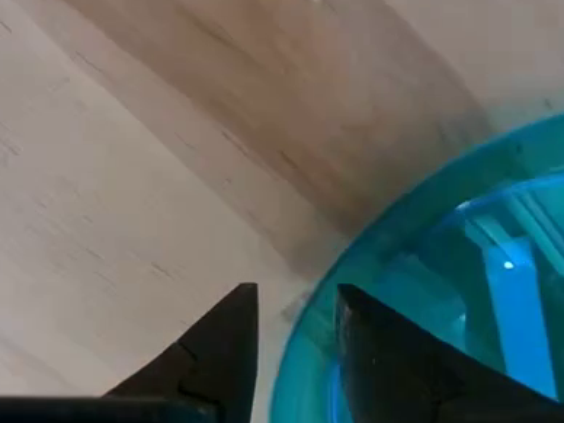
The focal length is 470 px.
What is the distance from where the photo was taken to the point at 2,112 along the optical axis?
0.330 feet

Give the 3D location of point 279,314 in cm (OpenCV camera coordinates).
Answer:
(-0.1, 2.7, 12.1)

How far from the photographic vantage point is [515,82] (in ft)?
0.36

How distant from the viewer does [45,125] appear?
102 mm

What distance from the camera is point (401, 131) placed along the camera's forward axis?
0.11m

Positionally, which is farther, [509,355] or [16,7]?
[509,355]

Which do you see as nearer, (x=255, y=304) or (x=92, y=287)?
(x=255, y=304)

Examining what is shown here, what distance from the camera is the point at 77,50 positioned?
3.88 inches

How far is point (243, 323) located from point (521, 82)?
83 mm

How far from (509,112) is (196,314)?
0.292 ft

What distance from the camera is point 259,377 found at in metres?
0.13

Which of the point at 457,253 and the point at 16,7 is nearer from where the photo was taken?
the point at 16,7

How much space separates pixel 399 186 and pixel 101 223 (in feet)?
0.23

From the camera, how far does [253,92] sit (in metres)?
0.10

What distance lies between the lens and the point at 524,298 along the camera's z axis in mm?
123

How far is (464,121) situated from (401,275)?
0.130 ft

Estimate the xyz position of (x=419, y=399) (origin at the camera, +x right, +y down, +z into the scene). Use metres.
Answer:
(0.019, 0.025, 0.064)

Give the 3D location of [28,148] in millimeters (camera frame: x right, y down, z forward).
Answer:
(-57, -14, 103)

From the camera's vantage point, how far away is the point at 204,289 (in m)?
0.12
